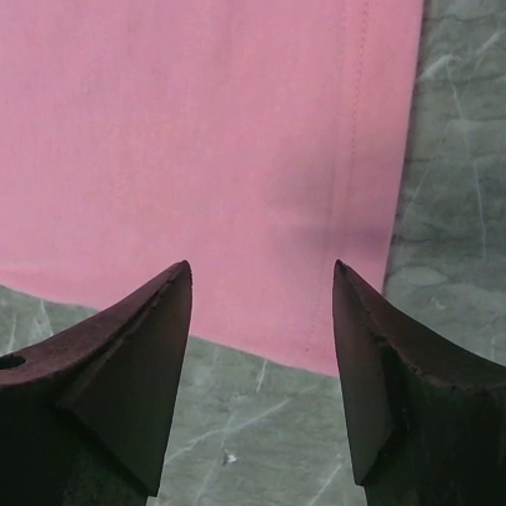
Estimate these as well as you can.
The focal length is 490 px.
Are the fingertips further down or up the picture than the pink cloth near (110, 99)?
down
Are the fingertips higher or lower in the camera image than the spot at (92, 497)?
higher
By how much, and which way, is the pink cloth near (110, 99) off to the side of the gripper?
left by 5.9cm
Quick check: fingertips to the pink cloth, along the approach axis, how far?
7.3cm
